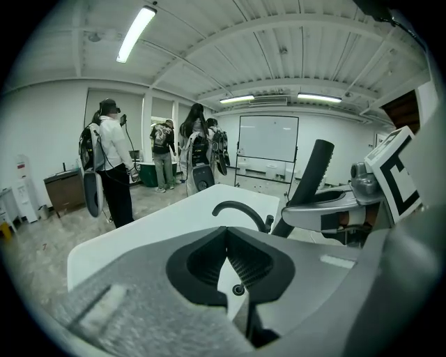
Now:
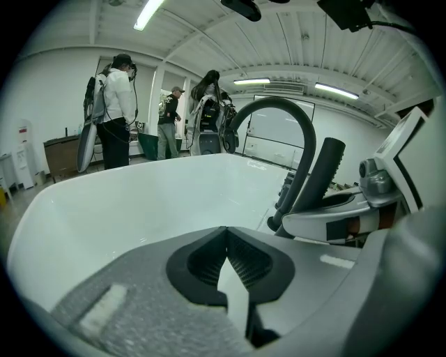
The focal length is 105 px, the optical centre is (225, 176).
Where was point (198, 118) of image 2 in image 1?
[190, 155]
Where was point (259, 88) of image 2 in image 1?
[245, 103]
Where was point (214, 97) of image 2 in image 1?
[201, 133]
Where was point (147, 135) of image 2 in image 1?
[144, 165]
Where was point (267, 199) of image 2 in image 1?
hidden
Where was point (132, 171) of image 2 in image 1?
[142, 223]
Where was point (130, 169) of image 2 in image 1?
[140, 222]
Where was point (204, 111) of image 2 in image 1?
[194, 147]
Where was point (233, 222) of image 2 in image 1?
hidden
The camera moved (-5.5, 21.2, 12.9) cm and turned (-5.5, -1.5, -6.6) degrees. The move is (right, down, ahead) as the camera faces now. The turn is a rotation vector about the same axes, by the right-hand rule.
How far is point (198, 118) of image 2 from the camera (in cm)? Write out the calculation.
Same point in image 1: (190, 155)
Lens distortion: too large to triangulate
Depth by eye ≈ 100.2 cm
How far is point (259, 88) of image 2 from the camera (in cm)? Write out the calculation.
Same point in image 1: (245, 103)
Lens distortion: too large to triangulate
Depth by eye ≈ 297.5 cm
